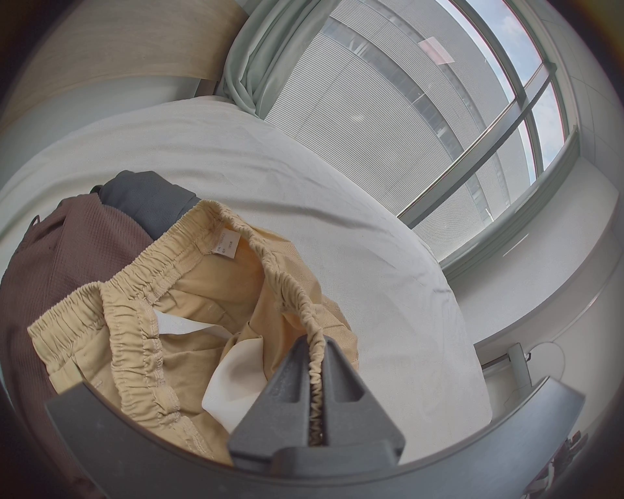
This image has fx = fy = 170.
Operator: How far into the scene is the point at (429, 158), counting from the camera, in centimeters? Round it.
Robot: 99 cm
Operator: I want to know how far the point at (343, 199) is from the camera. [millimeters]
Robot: 620 mm
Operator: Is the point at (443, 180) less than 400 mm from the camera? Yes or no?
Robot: no
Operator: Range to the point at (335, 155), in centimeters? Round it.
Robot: 102 cm
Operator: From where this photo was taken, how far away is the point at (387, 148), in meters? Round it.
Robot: 0.98 m
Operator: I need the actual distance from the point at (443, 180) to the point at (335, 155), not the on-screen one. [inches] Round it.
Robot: 35 in
